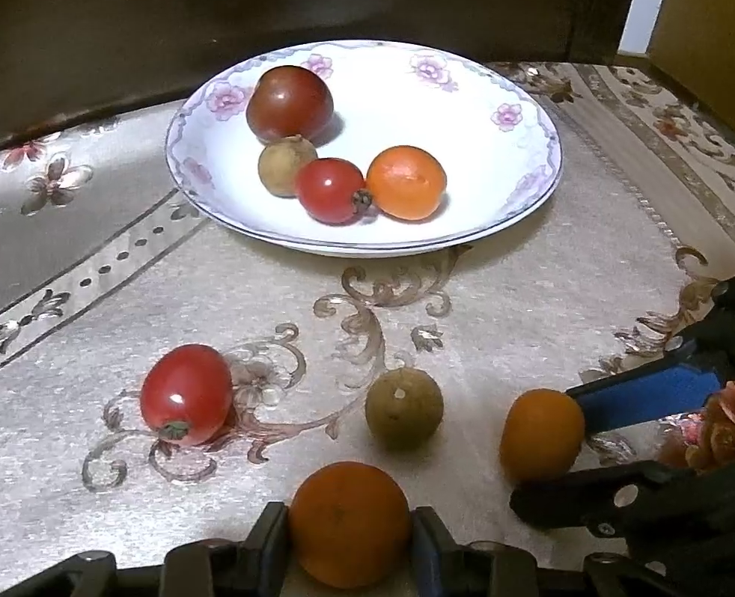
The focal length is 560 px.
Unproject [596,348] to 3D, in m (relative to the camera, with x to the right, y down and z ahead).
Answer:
(0.090, 0.018, 0.207)

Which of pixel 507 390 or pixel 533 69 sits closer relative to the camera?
pixel 507 390

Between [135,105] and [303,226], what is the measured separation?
15.8 cm

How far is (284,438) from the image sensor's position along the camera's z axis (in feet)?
0.585

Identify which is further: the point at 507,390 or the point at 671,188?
the point at 671,188

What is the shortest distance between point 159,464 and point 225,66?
240mm

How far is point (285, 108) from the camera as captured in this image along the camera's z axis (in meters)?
0.251

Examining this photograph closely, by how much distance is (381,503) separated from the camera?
0.441ft

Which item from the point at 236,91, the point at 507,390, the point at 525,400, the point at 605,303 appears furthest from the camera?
the point at 236,91

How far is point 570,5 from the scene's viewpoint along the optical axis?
1.094 feet

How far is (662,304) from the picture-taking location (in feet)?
0.735

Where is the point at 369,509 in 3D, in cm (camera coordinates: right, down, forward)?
(0.1, 5.2, 13.2)

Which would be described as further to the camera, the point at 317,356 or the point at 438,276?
the point at 438,276

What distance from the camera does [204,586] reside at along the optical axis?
0.078 m

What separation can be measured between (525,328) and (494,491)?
0.071 meters

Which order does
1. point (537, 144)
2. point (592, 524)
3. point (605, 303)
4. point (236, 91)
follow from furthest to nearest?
1. point (236, 91)
2. point (537, 144)
3. point (605, 303)
4. point (592, 524)

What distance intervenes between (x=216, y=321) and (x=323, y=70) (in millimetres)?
173

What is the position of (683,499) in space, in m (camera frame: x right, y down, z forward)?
(0.070, 0.041, 0.102)

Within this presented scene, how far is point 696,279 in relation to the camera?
236 millimetres

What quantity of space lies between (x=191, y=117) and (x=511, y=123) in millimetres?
158

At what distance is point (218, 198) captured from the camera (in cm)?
22.9

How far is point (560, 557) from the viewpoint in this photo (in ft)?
0.503

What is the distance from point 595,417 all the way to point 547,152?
0.128 m
